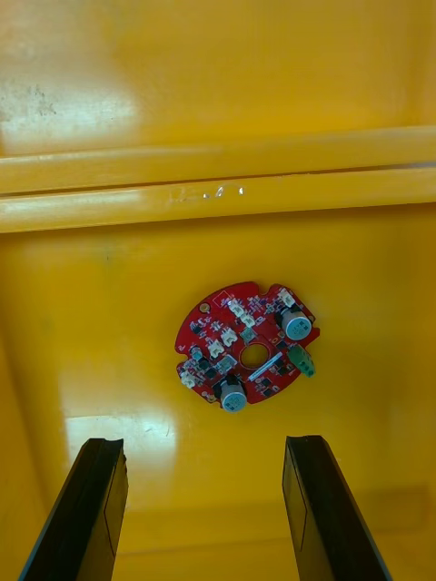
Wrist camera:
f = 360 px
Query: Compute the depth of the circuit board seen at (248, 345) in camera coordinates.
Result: 23.1 cm.
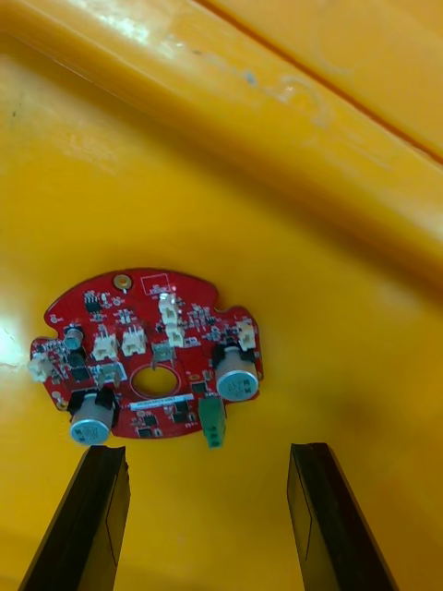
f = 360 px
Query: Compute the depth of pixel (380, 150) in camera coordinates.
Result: 7.0 cm.
